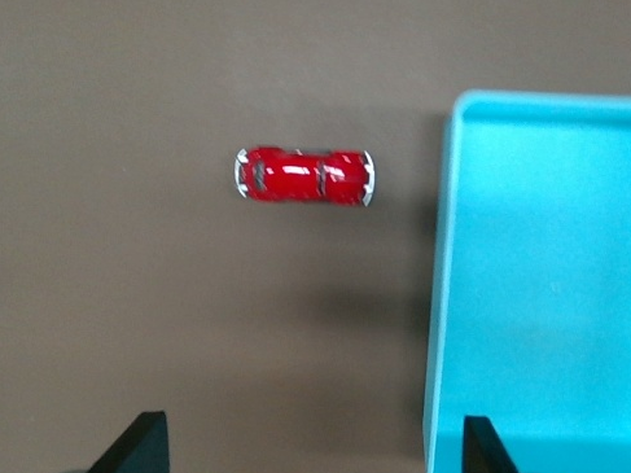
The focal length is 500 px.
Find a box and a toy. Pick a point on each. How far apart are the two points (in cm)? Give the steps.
Box: at (583, 307), depth: about 45.9 cm
Toy: at (305, 176), depth: about 39.7 cm
Difference across the image: about 27.4 cm
Depth difference = 45.9 - 39.7 = 6.2 cm
Straight-line distance = sqrt(difference across the image^2 + depth difference^2) = sqrt(27.4^2 + 6.2^2) = 28.1 cm
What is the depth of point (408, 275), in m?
0.454
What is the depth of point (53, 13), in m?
0.411
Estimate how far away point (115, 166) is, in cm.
43.6
